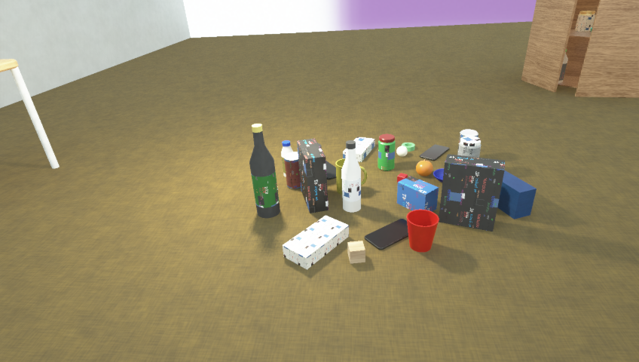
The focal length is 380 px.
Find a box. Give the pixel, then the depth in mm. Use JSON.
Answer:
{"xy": [471, 191], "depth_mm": 1075}

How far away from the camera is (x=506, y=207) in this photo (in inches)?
46.30

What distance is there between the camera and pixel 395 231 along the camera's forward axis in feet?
3.673

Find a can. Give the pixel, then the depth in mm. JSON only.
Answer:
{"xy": [292, 170], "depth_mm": 1354}

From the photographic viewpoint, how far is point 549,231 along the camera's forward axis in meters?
1.092

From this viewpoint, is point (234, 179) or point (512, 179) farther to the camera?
point (234, 179)

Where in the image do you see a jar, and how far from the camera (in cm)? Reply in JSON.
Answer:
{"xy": [386, 152], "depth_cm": 143.7}

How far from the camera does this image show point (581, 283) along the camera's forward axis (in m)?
0.909

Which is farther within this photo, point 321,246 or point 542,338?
point 321,246

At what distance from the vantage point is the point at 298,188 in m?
1.394

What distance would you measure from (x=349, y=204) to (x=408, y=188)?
7.64 inches

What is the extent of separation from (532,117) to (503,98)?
336 mm

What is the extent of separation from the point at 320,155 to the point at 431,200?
0.371 metres

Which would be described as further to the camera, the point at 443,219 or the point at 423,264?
the point at 443,219

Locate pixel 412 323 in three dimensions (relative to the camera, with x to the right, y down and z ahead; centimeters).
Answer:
(20.2, 31.0, 83.2)

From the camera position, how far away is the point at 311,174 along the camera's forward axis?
1.181 meters

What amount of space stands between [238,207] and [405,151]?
2.319ft

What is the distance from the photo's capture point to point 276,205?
1.233 m

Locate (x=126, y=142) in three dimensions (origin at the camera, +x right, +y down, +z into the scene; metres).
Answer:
(-0.969, -0.194, 1.920)

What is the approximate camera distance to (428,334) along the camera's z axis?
806 mm
